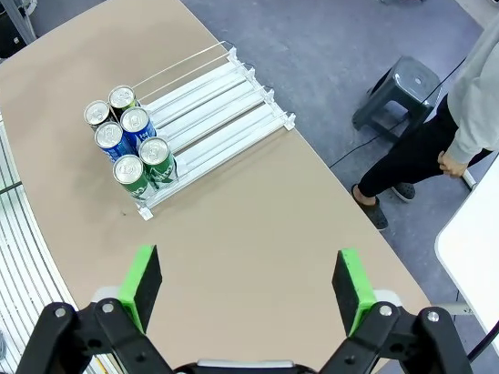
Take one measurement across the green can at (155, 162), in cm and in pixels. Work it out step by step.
Actual size: about 4.9 cm
Opposite edges: (145, 167), (172, 154)
Size in the image = sqrt((172 - 145)^2 + (167 - 154)^2) = 30 px
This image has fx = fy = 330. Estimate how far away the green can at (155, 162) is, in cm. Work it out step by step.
Depth = focal length * actual size / size in the image = 330 * 4.9 / 30 = 53.9 cm
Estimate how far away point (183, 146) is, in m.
0.689
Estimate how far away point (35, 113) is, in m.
0.708
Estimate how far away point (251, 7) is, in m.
2.027
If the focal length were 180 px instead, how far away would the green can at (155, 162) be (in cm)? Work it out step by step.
Depth = focal length * actual size / size in the image = 180 * 4.9 / 30 = 29.4 cm
